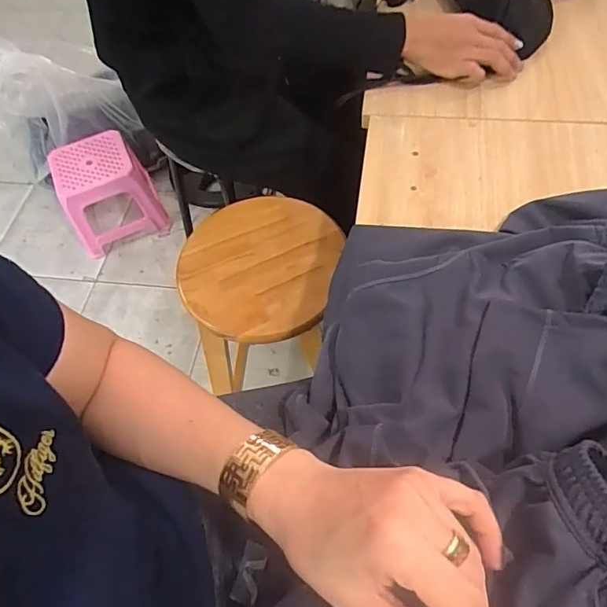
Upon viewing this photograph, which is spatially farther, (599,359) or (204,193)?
(204,193)

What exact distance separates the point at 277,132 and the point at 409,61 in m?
0.278

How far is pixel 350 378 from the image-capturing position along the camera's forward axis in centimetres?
49.0

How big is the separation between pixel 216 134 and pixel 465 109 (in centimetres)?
45.3

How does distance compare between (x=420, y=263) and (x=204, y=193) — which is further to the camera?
(x=204, y=193)

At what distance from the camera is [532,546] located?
327 mm

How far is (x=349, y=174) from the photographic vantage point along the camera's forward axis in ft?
2.990

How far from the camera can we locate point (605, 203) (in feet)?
1.909

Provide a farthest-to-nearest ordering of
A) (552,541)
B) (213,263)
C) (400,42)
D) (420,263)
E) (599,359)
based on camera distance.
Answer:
1. (213,263)
2. (400,42)
3. (420,263)
4. (599,359)
5. (552,541)

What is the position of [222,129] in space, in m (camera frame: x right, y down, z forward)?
(-0.149, -0.324, 0.913)

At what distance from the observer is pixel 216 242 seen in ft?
2.812

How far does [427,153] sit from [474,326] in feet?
0.980

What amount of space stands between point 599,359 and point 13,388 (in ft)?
1.471

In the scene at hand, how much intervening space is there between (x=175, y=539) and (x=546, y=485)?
0.910ft

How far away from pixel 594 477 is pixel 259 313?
0.513 m

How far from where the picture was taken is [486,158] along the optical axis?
2.175 ft

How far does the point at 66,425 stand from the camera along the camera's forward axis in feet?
0.857

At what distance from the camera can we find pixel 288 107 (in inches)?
34.62

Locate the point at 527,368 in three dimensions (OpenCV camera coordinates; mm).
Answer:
(211, 61, 460)

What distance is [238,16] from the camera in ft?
2.366

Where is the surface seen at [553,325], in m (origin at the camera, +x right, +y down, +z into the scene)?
(0.241, 0.021, 0.470)

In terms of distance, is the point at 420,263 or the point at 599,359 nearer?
the point at 599,359

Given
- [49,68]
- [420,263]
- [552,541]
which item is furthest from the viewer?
[49,68]
